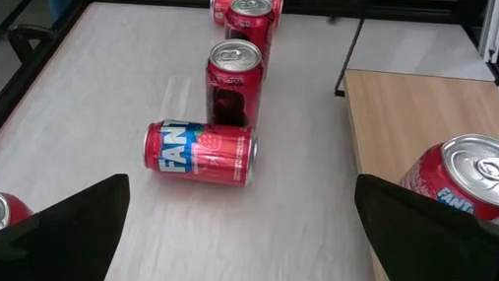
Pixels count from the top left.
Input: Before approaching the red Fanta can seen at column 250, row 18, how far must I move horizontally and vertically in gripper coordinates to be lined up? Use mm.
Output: Aligning the claw with the red Fanta can seen at column 250, row 18 in the end effector's frame takes 38 mm to the right and 52 mm up.
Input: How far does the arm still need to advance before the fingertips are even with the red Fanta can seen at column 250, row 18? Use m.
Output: Moving straight along its axis, the tool tip reaches the level of the red Fanta can seen at column 250, row 18 after 0.32 m.
